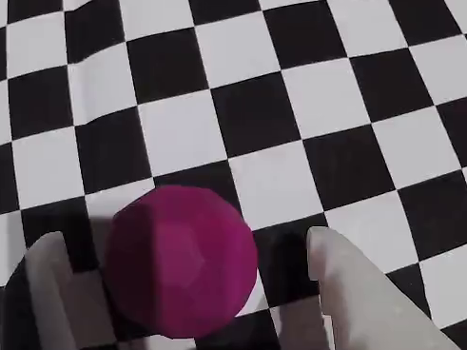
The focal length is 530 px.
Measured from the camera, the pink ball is 4 inches away.
